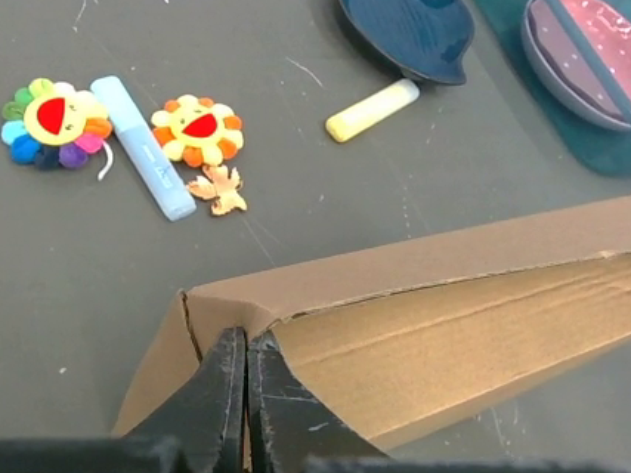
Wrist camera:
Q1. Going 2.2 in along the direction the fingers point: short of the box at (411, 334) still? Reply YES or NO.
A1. NO

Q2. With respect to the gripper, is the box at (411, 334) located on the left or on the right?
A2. right

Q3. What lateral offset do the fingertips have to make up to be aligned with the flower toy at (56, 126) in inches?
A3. left 5.0 in

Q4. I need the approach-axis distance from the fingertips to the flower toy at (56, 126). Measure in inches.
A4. 9.3 in

